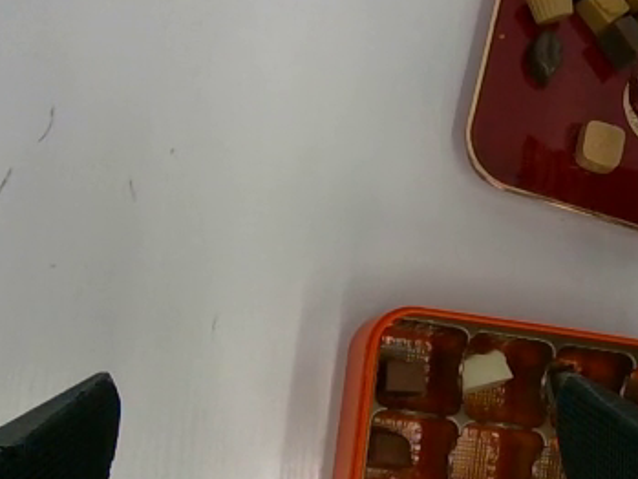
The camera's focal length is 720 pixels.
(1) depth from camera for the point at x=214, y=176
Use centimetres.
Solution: around 38.1 cm
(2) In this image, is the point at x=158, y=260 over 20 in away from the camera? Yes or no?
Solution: no
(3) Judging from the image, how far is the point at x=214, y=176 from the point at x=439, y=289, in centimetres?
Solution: around 13.3 cm
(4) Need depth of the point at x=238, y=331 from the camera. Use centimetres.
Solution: around 36.7 cm
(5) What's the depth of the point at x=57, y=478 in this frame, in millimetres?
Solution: around 117 mm
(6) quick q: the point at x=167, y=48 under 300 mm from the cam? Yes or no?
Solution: no
